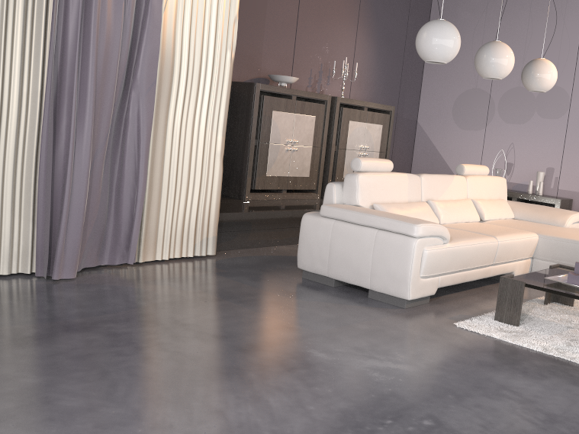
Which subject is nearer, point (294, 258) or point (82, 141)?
point (82, 141)

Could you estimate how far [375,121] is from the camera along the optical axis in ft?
24.6

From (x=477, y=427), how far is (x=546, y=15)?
6.41m

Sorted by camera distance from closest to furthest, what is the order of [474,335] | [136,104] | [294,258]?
[474,335], [136,104], [294,258]

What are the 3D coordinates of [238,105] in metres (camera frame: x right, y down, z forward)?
(-0.47, -1.03, 6.28)

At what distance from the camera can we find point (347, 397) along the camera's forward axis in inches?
104

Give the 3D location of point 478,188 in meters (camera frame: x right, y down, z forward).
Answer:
(1.67, -0.26, 5.86)

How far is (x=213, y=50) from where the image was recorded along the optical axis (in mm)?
4706

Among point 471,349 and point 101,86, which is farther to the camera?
point 101,86

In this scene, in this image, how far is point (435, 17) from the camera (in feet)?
28.2

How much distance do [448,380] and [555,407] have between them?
0.45 meters

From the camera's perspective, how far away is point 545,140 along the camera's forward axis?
302 inches

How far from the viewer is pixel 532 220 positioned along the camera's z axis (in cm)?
597

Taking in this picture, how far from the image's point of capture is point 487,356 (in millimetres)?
3321

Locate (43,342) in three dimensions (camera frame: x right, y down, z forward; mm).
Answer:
(-1041, 533, 2944)

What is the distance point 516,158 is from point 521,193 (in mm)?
627

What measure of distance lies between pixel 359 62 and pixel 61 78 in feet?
14.9

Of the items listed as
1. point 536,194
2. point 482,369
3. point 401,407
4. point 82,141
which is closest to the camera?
point 401,407

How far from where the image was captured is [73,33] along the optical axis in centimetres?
382

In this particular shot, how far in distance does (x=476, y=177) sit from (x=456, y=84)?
9.57 ft

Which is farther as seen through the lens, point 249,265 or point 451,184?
point 451,184

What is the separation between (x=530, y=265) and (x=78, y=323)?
141 inches

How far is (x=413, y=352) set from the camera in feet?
10.8
